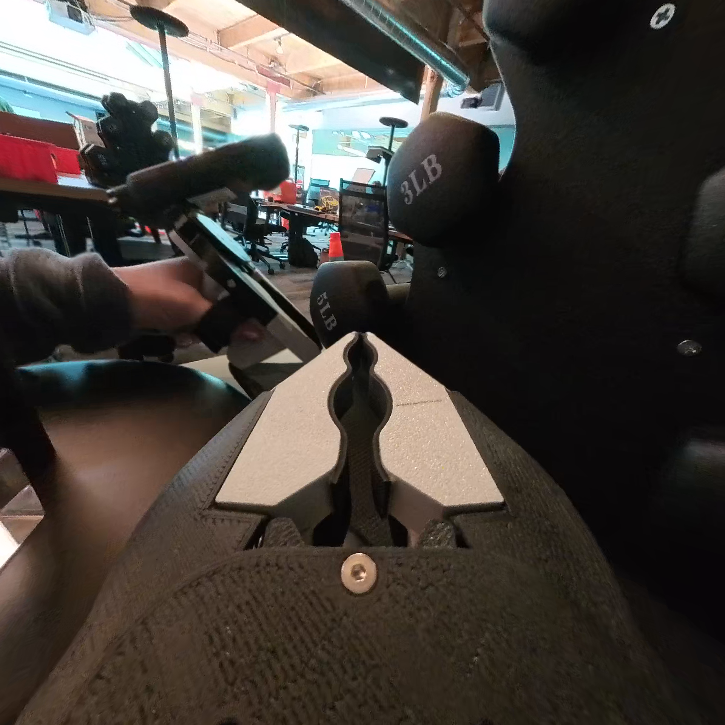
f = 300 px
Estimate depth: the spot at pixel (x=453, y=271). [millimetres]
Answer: 204mm.
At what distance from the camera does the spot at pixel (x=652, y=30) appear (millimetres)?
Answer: 120mm.
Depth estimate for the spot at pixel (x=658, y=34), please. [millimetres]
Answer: 120mm.
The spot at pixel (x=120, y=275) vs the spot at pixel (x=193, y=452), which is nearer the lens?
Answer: The spot at pixel (x=193, y=452).
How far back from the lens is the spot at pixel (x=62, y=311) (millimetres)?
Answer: 205mm.
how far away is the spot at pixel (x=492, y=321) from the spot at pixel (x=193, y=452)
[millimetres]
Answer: 192mm.
